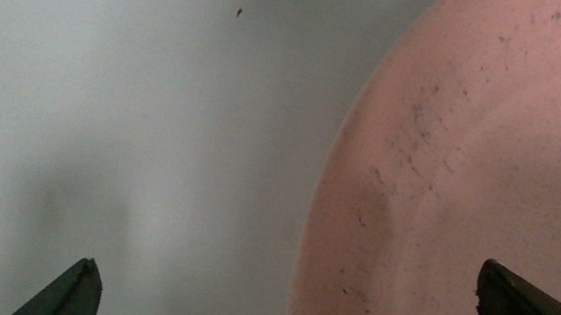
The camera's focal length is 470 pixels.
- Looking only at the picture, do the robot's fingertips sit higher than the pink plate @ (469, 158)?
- Nope.
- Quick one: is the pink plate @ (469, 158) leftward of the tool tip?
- nope
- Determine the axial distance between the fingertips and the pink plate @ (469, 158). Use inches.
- Around 1.2 inches forward.
